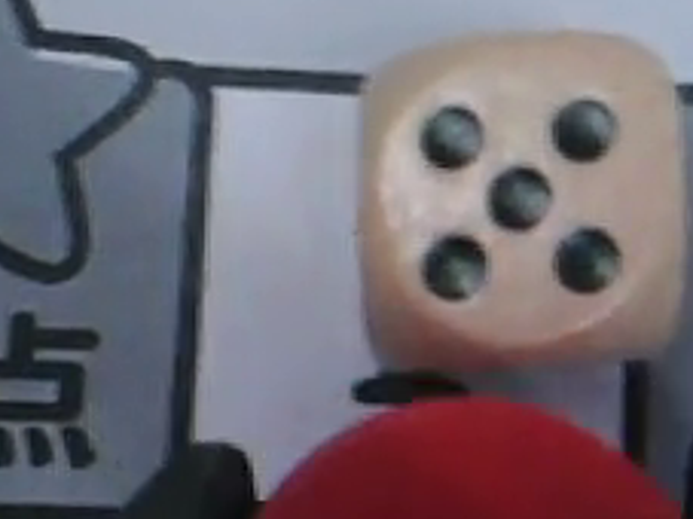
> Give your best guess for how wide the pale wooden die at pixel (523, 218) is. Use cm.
approximately 2.8 cm
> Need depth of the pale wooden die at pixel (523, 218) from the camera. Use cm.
approximately 13.1 cm
